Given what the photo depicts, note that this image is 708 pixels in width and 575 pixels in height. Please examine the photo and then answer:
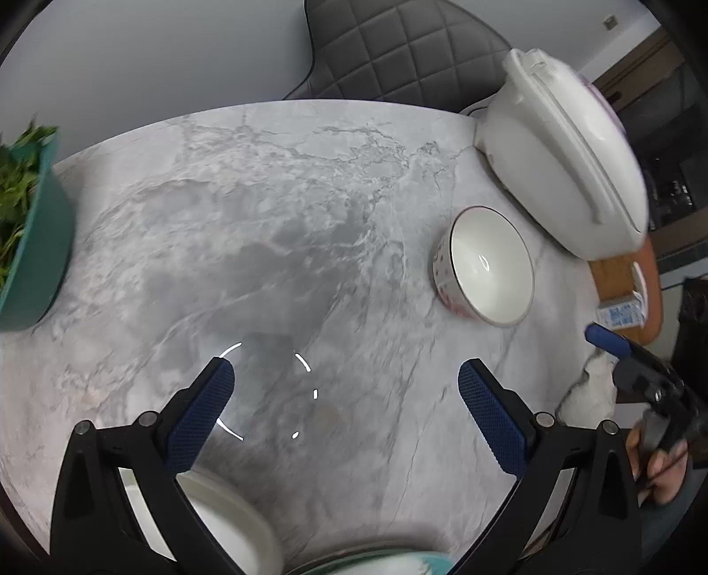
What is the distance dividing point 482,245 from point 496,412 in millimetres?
217

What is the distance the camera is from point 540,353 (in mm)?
300

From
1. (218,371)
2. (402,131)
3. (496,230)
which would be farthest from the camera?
(402,131)

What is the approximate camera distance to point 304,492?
0.662ft

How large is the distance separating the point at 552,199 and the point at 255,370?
1.307 feet

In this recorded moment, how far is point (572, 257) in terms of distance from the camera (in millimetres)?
349

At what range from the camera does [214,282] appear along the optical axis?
0.225 metres

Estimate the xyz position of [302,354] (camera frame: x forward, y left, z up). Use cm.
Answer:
(23.7, 4.2, -5.8)

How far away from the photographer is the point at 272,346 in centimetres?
23.1

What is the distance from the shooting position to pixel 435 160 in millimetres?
334

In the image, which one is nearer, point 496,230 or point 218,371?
point 218,371

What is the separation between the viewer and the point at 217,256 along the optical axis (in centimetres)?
23.0

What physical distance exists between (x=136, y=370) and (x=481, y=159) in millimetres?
529

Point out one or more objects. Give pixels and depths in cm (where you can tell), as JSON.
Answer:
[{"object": "plate", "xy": [230, 531]}, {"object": "white lidded rice cooker", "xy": [571, 168], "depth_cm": 21.8}]

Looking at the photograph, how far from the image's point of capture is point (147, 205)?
21.3 centimetres

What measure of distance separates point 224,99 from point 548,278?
762 mm

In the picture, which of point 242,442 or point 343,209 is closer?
point 242,442

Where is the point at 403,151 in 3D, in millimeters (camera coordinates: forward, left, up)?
(319, -69, 177)
